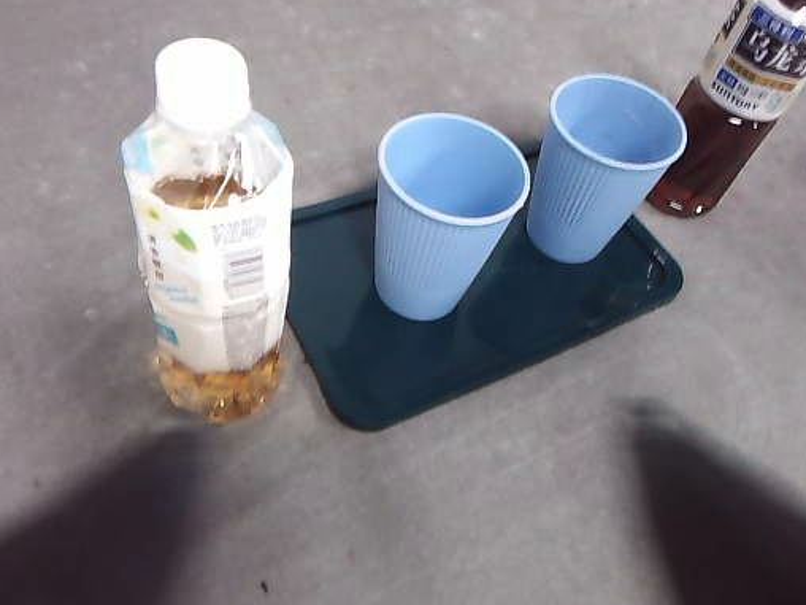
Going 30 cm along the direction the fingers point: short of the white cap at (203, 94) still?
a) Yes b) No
b
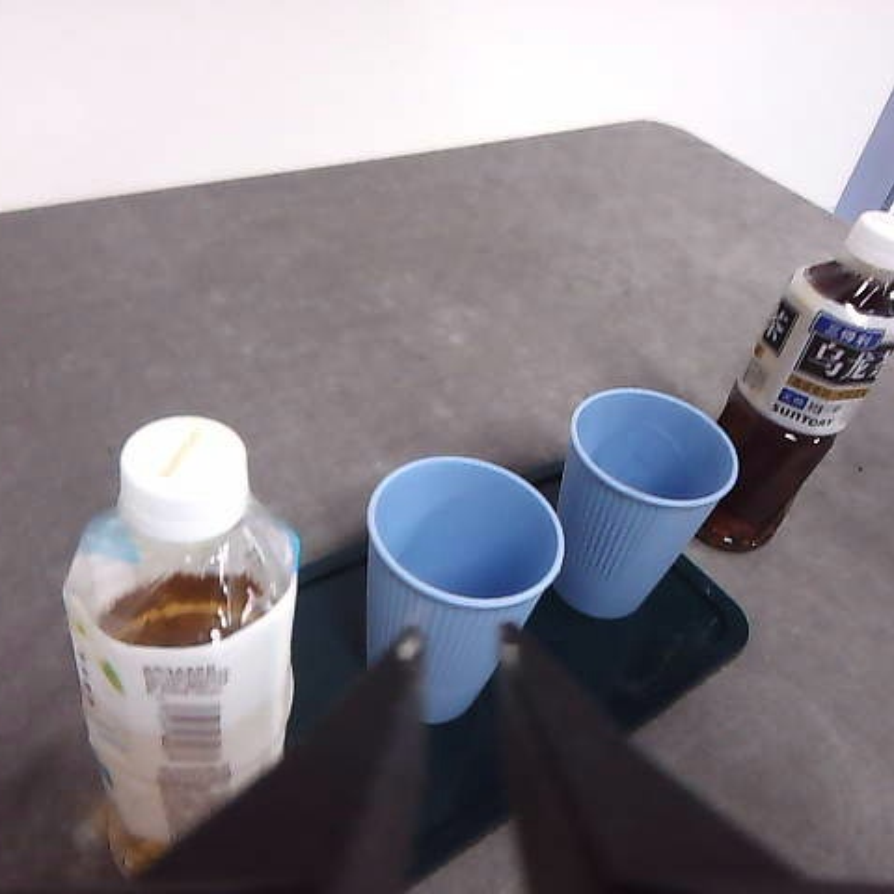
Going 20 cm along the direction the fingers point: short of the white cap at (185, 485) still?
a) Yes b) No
b
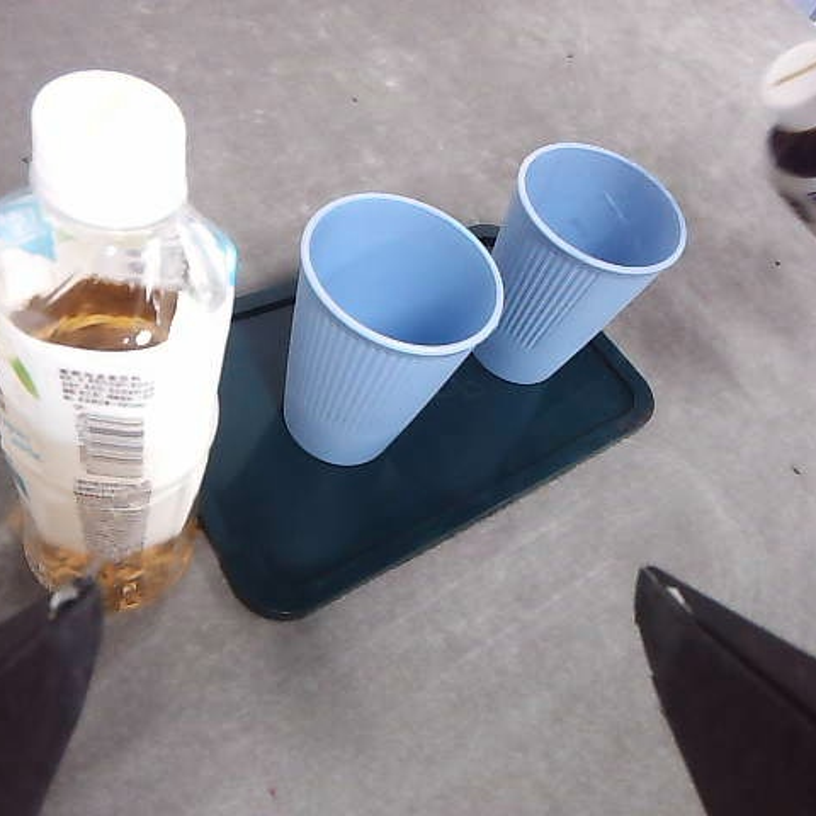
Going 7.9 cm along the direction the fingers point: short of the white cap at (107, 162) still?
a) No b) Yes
a
